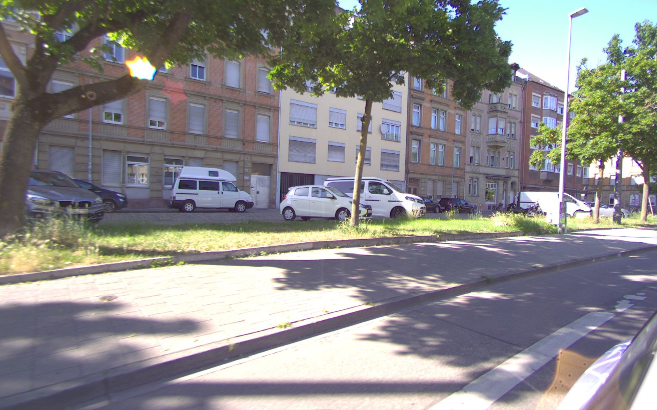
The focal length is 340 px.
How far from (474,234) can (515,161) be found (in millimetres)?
37295

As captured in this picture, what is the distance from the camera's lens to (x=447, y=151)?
3629 centimetres

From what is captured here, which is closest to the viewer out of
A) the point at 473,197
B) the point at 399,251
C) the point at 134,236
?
the point at 134,236

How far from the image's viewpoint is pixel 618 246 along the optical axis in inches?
412

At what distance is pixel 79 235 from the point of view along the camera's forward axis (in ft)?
19.6

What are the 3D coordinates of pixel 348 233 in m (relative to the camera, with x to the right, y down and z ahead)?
(0.65, 0.82, 9.00)

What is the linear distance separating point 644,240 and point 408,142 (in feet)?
72.7

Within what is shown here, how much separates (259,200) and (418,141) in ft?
58.7

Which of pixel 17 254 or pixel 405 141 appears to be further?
pixel 405 141

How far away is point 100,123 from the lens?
19.5 metres

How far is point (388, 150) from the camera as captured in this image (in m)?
31.9

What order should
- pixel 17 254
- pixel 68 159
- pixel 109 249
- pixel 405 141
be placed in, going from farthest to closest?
pixel 405 141 > pixel 68 159 > pixel 109 249 > pixel 17 254

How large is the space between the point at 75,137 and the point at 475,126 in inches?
1471

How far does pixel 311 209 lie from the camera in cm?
1351

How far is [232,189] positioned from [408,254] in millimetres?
14436

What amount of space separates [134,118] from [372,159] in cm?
1883

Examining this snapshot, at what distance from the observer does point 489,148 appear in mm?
40204

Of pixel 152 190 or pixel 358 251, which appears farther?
pixel 152 190

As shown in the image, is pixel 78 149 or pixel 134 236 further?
pixel 78 149

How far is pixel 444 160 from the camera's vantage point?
119 feet

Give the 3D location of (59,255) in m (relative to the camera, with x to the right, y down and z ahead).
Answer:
(-4.18, 0.82, 5.37)

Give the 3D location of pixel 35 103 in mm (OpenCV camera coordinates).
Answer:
(-4986, -1631, 5873)

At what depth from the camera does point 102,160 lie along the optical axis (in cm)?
1983
